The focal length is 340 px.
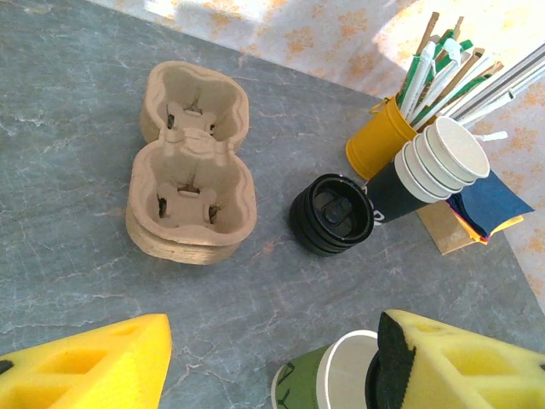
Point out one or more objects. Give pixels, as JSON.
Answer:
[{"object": "cup", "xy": [328, 388]}]

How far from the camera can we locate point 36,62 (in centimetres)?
36.7

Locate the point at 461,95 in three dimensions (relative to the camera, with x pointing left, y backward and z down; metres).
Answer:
(-0.277, -0.475, -0.158)

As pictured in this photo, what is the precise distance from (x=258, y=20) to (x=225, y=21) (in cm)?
5.4

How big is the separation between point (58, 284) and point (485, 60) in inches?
21.45

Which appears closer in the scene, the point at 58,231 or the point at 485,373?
the point at 485,373

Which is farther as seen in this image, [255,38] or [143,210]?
[255,38]

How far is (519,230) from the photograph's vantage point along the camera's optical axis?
0.705 meters

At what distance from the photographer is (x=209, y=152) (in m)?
0.320

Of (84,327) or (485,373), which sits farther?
(84,327)

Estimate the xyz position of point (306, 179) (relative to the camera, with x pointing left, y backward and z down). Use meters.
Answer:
(-0.055, -0.480, -0.037)

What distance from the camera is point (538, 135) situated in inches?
27.24

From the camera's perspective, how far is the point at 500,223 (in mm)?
555

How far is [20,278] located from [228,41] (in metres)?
0.459

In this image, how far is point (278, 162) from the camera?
1.537 ft

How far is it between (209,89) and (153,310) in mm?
241

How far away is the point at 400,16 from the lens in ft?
1.875

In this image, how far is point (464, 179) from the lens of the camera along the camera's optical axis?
0.384 metres
